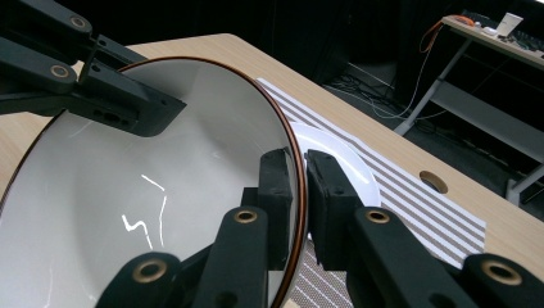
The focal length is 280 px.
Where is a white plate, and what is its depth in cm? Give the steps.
Pixel: (314, 139)
Endpoints: (292, 122), (380, 195)
Apparent size = √((380 - 292)² + (195 - 122)²) = 114 px
Physical size ≈ 16.6 cm
Depth = focal length · physical size / apparent size = 280 · 16.6 / 114 = 40.8 cm
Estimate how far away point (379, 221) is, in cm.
6.3
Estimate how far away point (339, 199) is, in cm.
6.6
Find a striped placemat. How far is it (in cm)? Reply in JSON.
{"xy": [447, 227], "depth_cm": 38.2}
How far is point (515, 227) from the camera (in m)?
0.429
